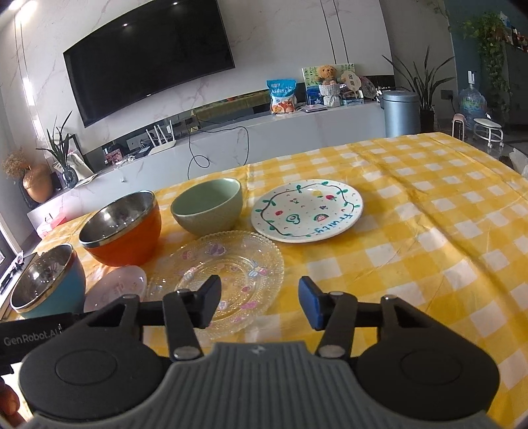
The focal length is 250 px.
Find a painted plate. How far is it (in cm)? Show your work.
Location: (306, 209)
Edges: (250, 217), (363, 205)
Apparent size = sqrt((363 - 250)^2 + (217 - 205)^2) = 114 px
Actual size: about 13.7 cm
Depth = focal length * actual size / apparent size = 250 * 13.7 / 114 = 30.0 cm
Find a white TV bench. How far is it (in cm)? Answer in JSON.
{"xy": [264, 129], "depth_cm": 135.6}
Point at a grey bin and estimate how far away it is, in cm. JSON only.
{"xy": [400, 112], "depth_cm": 112.2}
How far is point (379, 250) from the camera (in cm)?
22.2
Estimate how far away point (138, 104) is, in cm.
140.4
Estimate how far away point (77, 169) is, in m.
1.483
